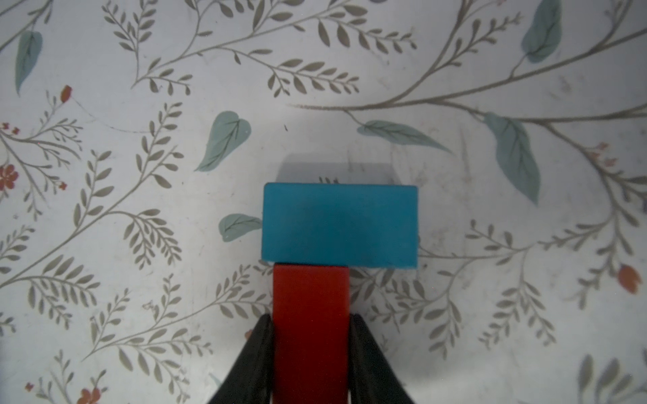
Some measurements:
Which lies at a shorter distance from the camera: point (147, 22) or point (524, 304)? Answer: Point (524, 304).
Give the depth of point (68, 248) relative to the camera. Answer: ~11.3 cm.
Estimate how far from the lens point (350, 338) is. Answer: ~8.4 cm.
